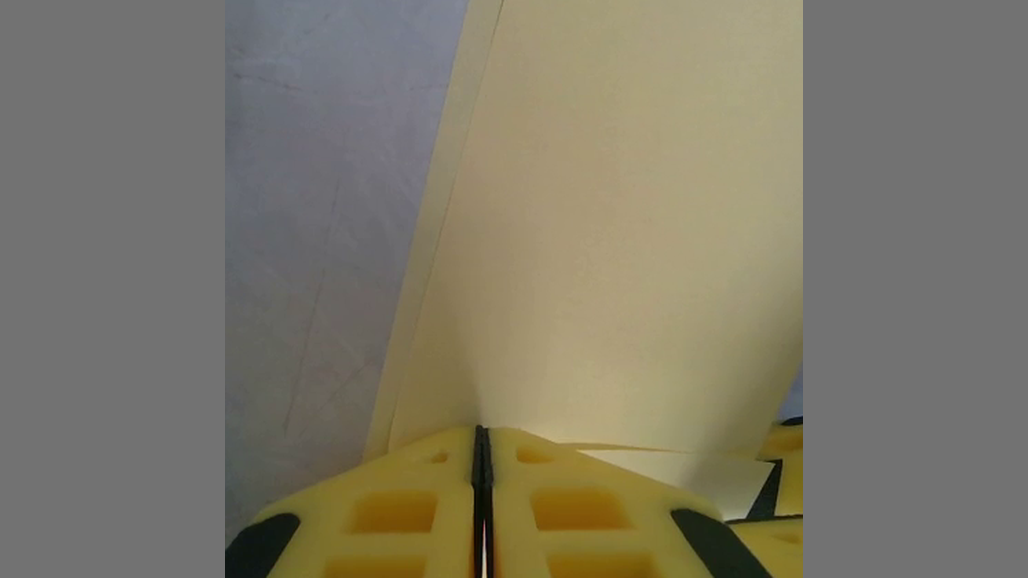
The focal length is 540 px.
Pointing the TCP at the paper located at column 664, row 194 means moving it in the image up.
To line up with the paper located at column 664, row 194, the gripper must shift right.
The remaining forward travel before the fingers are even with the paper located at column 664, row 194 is 3.0 centimetres.
